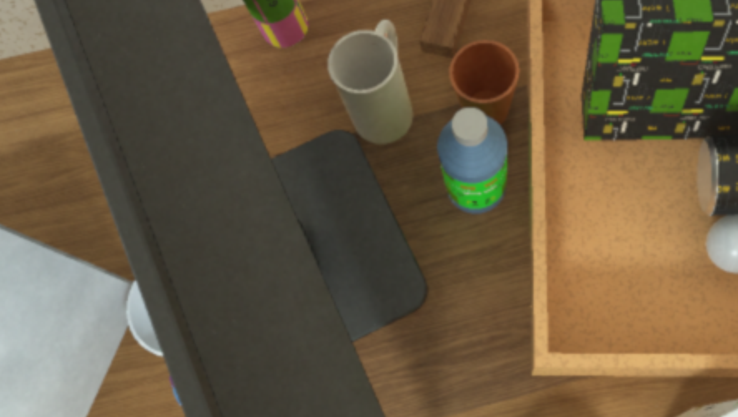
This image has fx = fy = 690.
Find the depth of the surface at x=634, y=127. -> about 66.7 centimetres
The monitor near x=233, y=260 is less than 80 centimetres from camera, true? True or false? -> true
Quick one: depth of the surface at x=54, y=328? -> about 63.6 centimetres
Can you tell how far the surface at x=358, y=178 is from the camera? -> about 73.3 centimetres
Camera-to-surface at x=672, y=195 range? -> about 66.9 centimetres
